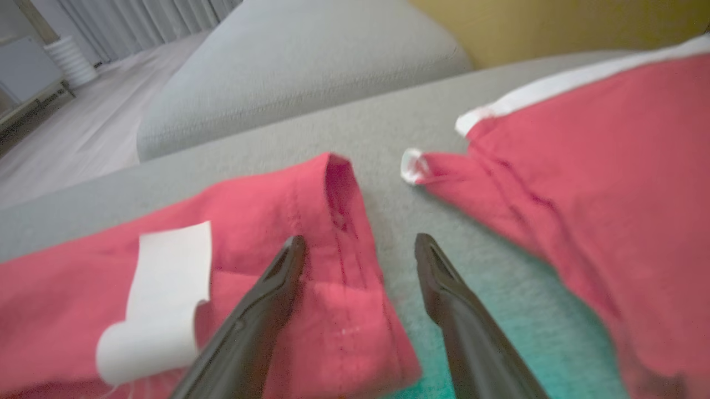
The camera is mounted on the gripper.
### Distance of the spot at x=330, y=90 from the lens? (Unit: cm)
38.1 cm

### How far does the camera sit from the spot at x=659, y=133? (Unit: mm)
99 mm

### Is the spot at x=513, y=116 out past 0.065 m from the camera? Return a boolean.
true

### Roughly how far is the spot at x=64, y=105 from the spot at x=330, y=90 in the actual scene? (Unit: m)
2.882 m

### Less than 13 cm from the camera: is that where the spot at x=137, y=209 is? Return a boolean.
false

